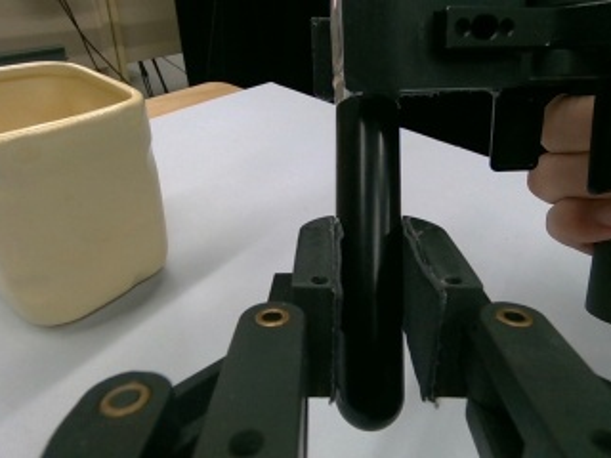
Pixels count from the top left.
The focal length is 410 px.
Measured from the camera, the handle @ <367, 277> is 0.09 meters away.
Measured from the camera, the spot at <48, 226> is 0.18 meters away.
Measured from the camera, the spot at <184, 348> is 0.22 meters away.
